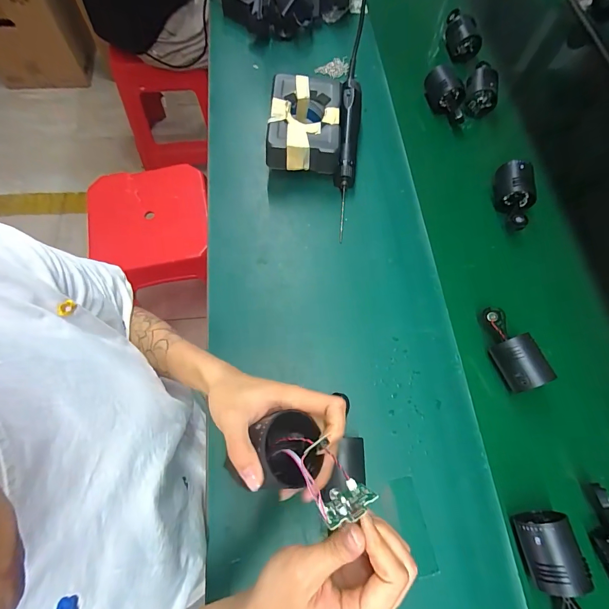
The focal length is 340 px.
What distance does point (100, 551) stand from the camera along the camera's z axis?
0.713ft

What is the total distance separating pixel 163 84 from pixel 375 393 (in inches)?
47.37

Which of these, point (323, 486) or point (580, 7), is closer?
point (323, 486)

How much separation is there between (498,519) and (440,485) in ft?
0.243

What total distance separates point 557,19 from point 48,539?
1444 mm

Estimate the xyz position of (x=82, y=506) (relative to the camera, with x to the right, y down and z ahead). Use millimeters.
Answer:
(-140, 127, 217)

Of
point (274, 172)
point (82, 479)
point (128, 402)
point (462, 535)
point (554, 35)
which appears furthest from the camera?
point (554, 35)

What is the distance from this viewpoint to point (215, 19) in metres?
0.735

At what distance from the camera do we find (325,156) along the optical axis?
521mm

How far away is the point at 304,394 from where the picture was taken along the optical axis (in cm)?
27.3

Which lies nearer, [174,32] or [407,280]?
[407,280]

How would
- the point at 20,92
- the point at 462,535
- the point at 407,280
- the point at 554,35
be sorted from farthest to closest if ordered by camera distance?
the point at 20,92 > the point at 554,35 > the point at 407,280 > the point at 462,535

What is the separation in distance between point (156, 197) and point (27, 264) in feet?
2.288

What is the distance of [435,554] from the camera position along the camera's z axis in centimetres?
39.5

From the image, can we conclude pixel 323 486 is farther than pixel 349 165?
No

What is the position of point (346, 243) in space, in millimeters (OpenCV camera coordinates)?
(67, -96, 540)

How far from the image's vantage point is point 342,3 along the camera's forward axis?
727mm

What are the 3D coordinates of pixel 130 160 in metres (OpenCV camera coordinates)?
(-0.838, -0.692, 1.657)

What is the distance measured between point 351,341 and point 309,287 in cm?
10.1

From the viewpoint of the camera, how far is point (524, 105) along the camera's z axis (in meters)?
1.064

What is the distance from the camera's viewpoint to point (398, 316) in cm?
49.9

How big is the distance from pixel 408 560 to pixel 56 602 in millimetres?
204

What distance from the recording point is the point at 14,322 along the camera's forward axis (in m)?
0.220
